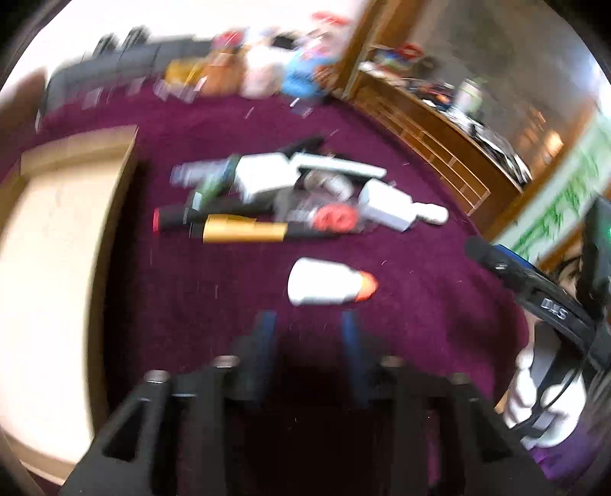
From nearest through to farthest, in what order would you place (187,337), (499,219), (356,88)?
(187,337)
(499,219)
(356,88)

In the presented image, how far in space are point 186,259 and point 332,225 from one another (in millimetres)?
135

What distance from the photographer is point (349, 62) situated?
1176 mm

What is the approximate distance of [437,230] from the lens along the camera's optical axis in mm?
303

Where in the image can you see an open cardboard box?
(42, 267)

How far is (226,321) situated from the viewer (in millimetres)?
149

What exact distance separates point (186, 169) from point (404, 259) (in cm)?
25.1

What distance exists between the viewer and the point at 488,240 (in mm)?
766

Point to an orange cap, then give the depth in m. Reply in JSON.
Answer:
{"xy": [367, 286], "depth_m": 0.179}

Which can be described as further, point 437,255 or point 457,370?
point 437,255

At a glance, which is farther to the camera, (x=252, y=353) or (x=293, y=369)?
(x=293, y=369)

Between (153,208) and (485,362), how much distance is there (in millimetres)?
391

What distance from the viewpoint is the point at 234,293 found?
0.16 meters

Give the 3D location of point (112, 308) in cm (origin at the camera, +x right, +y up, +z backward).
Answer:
(-13.8, -3.6, -12.1)

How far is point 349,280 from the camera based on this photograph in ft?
0.56

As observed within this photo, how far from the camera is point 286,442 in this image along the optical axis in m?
0.11

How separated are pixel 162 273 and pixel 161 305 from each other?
0.03 m

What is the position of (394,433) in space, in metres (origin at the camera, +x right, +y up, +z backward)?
(0.024, -0.047, -0.046)

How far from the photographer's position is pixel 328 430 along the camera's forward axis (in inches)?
4.88
